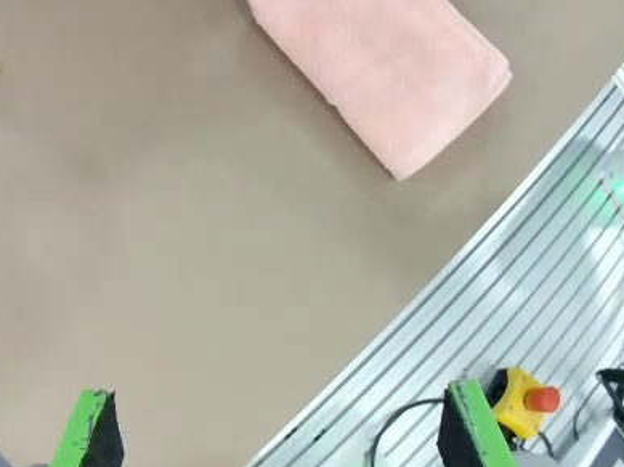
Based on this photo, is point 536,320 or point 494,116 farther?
point 536,320

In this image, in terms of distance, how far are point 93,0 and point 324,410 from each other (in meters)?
0.580

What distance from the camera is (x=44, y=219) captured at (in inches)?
21.59

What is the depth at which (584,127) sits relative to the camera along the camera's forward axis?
92.5 centimetres

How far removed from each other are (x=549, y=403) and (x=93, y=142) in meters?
0.655

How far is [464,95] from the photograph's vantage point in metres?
0.626

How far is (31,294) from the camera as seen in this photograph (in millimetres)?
537

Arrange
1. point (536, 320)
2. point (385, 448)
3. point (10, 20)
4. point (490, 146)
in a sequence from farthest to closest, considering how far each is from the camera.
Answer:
1. point (536, 320)
2. point (385, 448)
3. point (490, 146)
4. point (10, 20)

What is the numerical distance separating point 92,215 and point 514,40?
578 millimetres

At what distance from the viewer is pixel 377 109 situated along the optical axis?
2.031ft

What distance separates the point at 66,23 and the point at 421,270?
483mm

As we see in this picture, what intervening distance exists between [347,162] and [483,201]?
0.178 m

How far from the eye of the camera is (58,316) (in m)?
0.542

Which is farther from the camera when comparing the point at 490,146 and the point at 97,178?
the point at 490,146

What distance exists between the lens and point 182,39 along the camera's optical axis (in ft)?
1.998

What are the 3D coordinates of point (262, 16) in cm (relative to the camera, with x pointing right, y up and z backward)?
(-5.1, 23.0, -59.0)

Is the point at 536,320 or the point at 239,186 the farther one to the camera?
the point at 536,320

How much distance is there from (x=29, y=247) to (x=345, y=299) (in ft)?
1.100

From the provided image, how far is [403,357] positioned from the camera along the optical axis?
2.576 ft

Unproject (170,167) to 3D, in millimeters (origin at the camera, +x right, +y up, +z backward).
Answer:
(-146, 68, -590)

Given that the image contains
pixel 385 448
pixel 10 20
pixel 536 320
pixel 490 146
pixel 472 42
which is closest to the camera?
pixel 10 20

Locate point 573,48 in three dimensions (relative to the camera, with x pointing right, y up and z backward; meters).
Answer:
(0.381, 0.267, -0.763)

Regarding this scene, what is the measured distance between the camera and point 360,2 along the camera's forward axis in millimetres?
607
